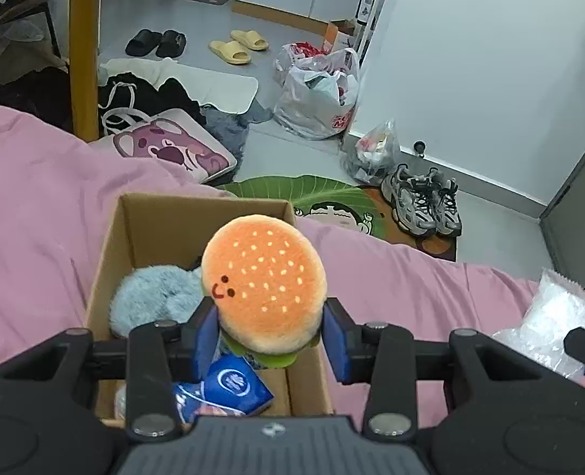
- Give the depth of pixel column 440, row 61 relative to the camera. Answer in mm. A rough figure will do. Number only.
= 1127
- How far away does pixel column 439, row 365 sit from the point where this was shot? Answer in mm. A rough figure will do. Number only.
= 98
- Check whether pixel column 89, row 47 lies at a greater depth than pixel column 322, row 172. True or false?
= False
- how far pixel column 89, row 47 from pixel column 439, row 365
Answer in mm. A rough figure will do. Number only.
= 978
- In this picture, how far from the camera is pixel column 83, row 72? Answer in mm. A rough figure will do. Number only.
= 821
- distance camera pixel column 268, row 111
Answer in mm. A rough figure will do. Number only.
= 1439
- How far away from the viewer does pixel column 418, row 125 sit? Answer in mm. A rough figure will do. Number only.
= 1305
